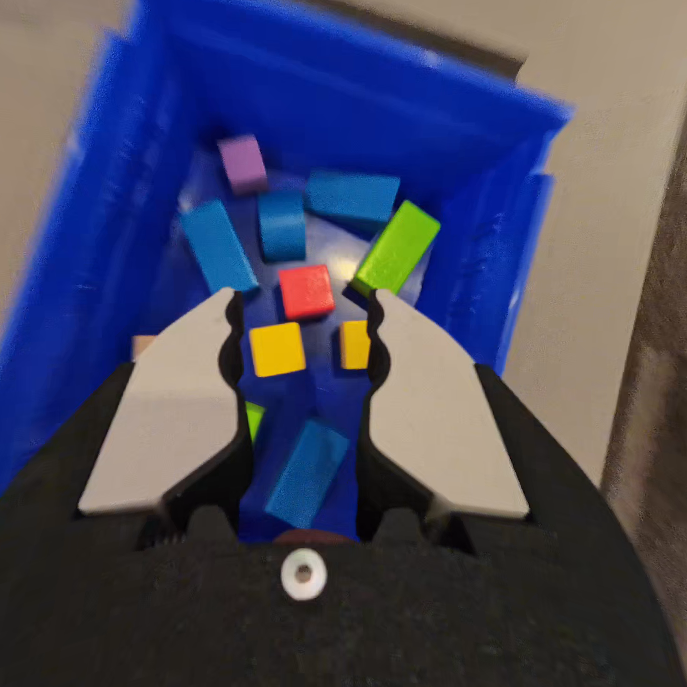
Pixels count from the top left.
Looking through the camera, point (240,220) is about 25.2 centimeters away.
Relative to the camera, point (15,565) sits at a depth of 5.1 centimeters.
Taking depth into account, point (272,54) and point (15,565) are 21.8 centimeters apart.
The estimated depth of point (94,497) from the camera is 6.0 centimeters.
